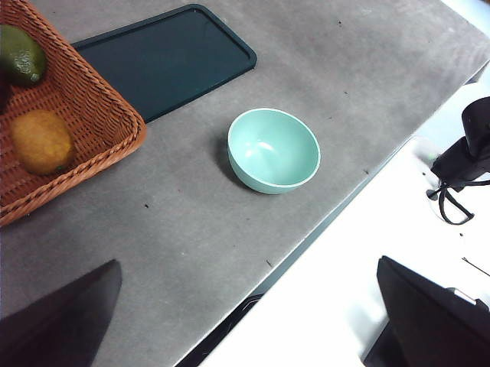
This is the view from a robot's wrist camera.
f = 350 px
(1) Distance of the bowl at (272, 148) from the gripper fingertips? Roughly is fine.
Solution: 37 centimetres.
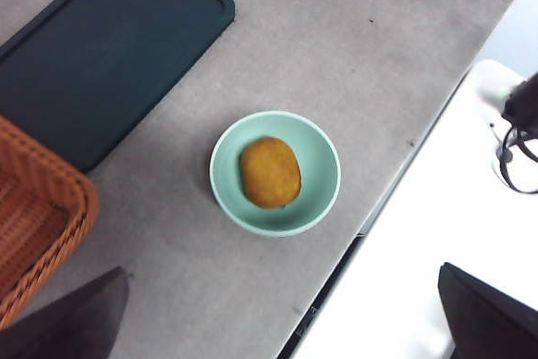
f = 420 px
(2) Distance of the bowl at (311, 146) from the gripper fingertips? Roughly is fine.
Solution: 30 centimetres.
